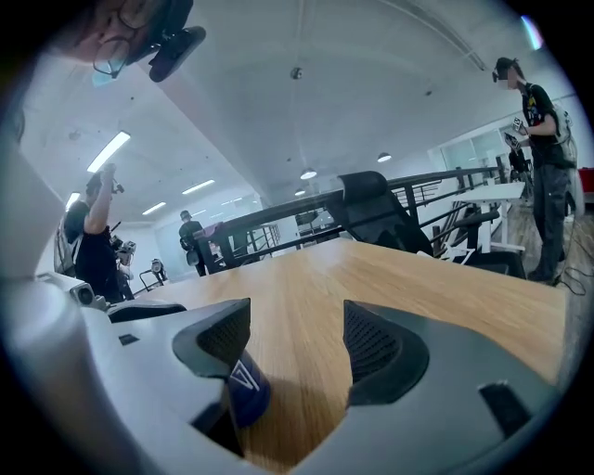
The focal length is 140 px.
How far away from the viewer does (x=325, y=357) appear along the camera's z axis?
125mm

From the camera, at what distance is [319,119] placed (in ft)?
9.478

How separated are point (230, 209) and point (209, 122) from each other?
427.8 cm

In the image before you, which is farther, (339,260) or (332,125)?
(332,125)

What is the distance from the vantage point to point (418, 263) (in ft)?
0.813

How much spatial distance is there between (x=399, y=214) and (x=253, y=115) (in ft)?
10.577

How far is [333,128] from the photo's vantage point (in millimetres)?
3291

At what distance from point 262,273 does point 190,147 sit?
4.049m

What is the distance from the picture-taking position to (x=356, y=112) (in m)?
2.797

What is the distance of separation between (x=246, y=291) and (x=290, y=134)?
3.934 m

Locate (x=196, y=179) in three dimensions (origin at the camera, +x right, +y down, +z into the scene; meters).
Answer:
(-3.407, -1.820, 3.873)

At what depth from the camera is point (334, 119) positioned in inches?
116.59

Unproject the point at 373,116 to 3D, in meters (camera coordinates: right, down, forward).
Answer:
(2.085, -3.280, 2.922)

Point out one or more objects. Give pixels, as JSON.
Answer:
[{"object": "blue cup", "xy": [248, 392]}]

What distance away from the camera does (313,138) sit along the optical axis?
3.528 meters

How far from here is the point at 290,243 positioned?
2.780 feet

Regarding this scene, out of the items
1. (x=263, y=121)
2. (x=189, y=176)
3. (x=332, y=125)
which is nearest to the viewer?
(x=263, y=121)

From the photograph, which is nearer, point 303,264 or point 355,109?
point 303,264
